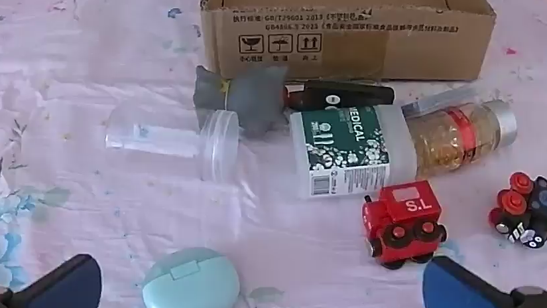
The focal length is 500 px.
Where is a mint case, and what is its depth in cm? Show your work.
Location: (189, 287)
Endpoints: (144, 306), (237, 270)
Apparent size = sqrt((237 - 144)^2 + (306 - 270)^2) = 100 px
Real size ≈ 6.1 cm
Depth = focal length * real size / apparent size = 500 * 6.1 / 100 = 30.5 cm
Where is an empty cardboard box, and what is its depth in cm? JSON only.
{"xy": [339, 28], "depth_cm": 39.1}
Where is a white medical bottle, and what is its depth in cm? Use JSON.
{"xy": [345, 148], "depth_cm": 32.9}
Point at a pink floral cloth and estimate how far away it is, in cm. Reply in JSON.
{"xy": [37, 68], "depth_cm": 44.8}
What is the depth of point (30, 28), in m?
0.497
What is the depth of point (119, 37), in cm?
48.2
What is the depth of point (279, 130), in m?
0.395
